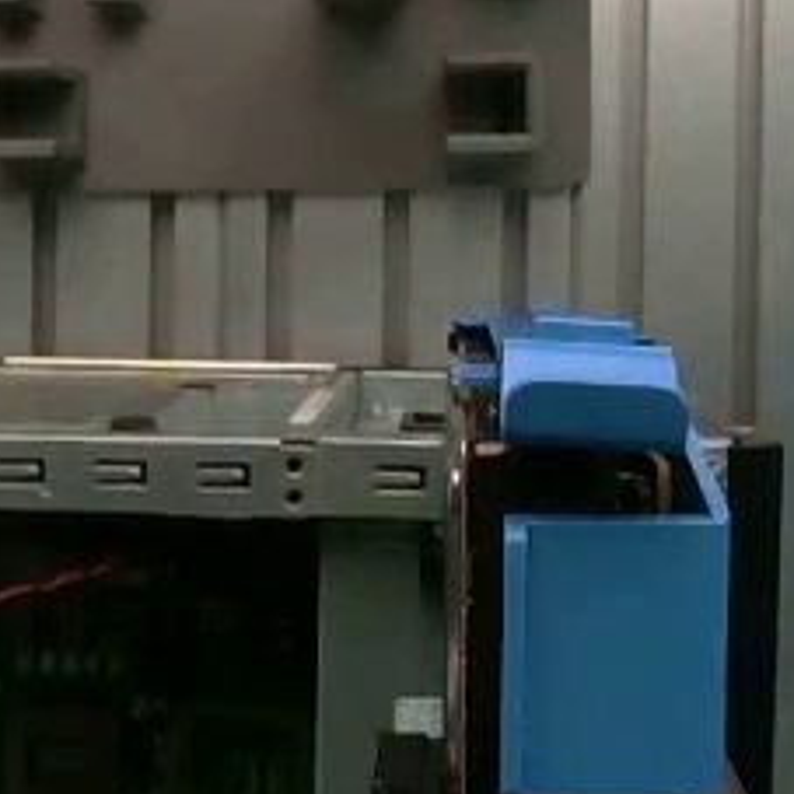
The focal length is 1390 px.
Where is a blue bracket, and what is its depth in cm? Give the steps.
Location: (610, 666)
Endpoints: (505, 569), (728, 545)
Size in the image = sqrt((728 - 505)^2 + (569 - 545)^2) = 224 px
Actual size: about 1.9 cm
Depth = focal length * actual size / size in the image = 1390 * 1.9 / 224 = 11.8 cm
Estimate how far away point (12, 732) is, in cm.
45.0
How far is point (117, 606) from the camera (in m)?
0.448
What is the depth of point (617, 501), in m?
0.121
